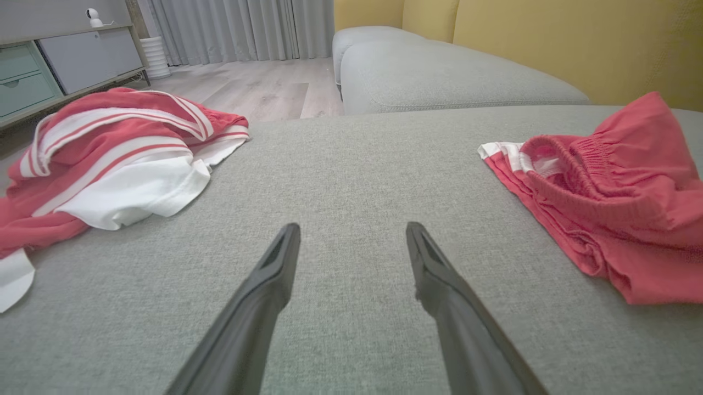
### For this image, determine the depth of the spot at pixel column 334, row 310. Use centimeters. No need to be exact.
15

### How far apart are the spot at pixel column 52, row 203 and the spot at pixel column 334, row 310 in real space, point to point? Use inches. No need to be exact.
10

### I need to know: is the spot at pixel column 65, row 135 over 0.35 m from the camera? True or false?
false

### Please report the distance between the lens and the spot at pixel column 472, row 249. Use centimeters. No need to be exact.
18

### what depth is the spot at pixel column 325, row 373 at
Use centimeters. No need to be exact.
13

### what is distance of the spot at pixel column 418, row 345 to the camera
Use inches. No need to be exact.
5

